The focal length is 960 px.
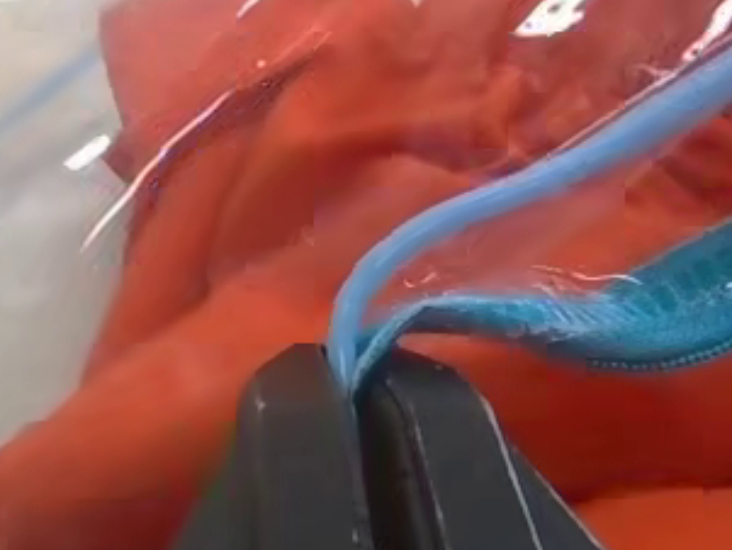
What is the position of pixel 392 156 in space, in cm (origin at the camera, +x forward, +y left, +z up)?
(15.2, -0.4, 1.8)

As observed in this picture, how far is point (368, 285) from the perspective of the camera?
9.4cm

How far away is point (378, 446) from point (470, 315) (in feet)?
0.07

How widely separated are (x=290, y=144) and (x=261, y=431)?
8.9cm

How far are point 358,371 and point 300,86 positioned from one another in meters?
0.09

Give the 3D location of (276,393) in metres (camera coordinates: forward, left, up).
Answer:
(0.076, 0.007, -0.009)

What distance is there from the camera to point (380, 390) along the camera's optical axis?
0.267ft

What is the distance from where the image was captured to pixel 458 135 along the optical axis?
15.3 centimetres

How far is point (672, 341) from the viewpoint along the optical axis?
10.2 cm

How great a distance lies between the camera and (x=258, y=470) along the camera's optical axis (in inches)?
2.63

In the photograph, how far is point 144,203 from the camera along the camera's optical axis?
6.73 inches

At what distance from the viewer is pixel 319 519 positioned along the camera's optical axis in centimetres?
6.4

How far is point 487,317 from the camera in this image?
0.314ft

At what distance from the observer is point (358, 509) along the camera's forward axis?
6.7 cm

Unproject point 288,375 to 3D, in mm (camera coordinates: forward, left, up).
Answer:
(79, 7, -8)

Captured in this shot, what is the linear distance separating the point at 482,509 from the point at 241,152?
0.10m
